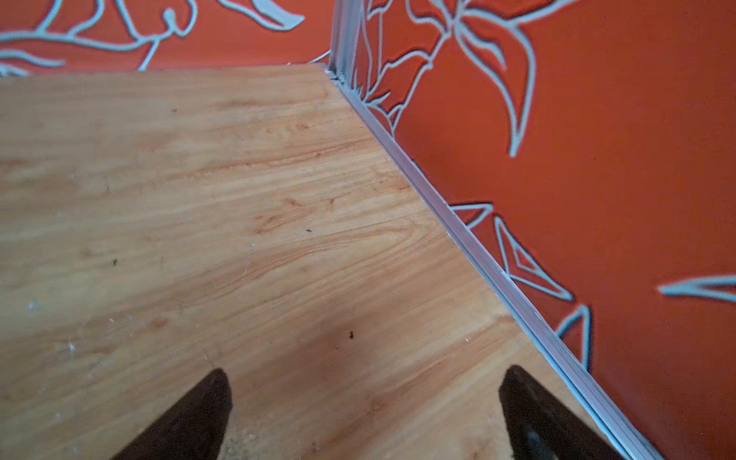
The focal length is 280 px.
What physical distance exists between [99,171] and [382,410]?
1.040 feet

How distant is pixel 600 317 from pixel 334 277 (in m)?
0.258

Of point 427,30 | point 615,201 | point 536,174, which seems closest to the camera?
point 615,201

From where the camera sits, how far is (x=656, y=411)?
10.16 inches

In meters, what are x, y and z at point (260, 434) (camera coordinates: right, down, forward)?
(-0.066, 0.117, 0.179)

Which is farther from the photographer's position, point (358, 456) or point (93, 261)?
point (93, 261)

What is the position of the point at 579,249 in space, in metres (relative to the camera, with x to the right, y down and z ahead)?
(0.204, 0.017, 0.275)

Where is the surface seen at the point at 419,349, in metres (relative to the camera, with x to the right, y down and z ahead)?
(0.040, 0.088, 0.228)

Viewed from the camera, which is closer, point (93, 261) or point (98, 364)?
point (98, 364)

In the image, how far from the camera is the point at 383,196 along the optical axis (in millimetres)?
320

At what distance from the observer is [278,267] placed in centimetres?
24.4

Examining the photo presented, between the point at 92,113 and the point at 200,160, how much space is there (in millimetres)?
134

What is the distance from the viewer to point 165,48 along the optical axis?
1.277 ft

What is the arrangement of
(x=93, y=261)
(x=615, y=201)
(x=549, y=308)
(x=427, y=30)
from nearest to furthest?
(x=93, y=261) → (x=615, y=201) → (x=549, y=308) → (x=427, y=30)

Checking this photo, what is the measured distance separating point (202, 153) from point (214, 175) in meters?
0.035

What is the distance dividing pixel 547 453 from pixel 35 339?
27.9 centimetres

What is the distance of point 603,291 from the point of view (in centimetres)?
26.7

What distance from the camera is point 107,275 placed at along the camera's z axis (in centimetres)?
21.3

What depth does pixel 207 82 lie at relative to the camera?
1.238ft

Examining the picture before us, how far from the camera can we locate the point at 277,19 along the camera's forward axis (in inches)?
16.99

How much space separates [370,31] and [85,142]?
0.401 meters

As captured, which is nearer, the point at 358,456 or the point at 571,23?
the point at 358,456

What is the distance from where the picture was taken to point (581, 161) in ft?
0.825
